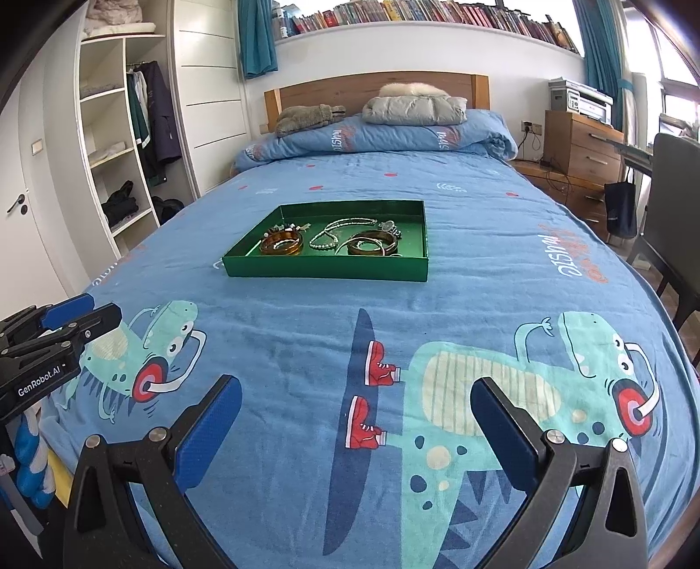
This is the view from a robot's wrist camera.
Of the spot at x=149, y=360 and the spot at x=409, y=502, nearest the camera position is the spot at x=409, y=502.
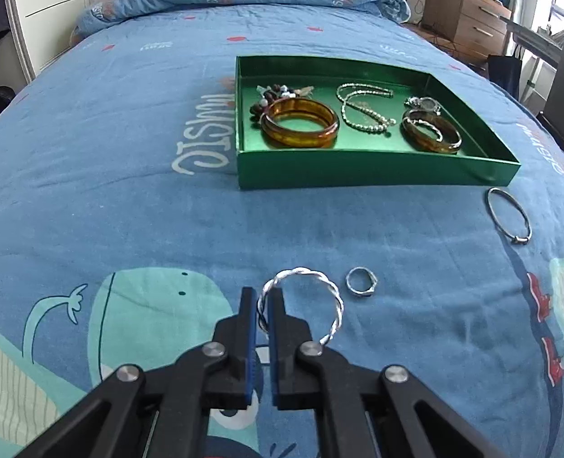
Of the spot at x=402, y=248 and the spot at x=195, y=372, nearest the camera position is the spot at x=195, y=372.
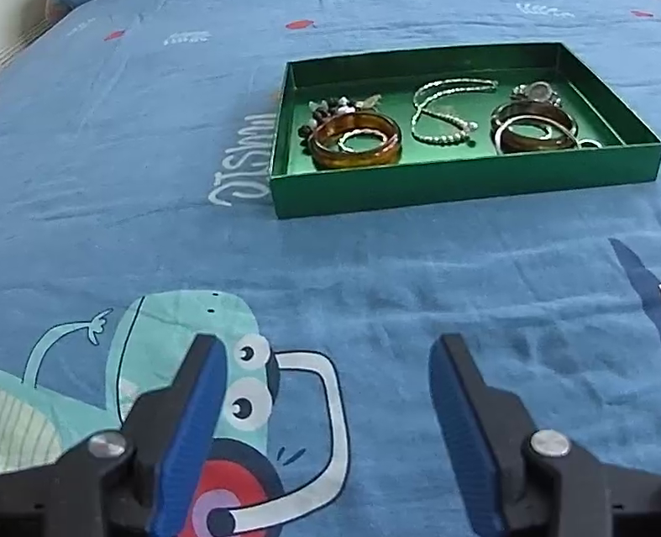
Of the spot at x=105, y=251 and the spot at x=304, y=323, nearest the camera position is the spot at x=304, y=323.
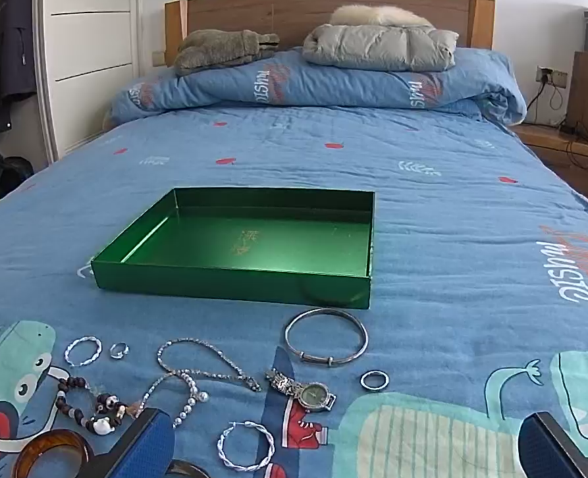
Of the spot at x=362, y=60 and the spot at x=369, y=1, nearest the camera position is the spot at x=362, y=60.
